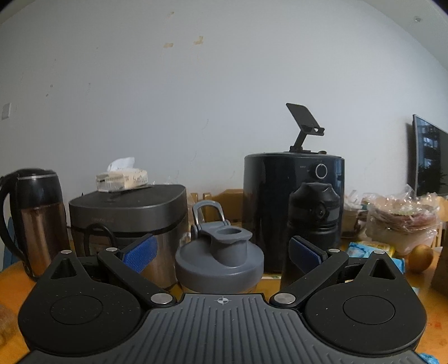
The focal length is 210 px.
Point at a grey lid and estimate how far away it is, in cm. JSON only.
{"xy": [221, 262], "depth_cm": 18.1}
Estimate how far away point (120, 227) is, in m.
0.316
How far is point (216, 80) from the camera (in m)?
0.805
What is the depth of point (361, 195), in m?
0.608
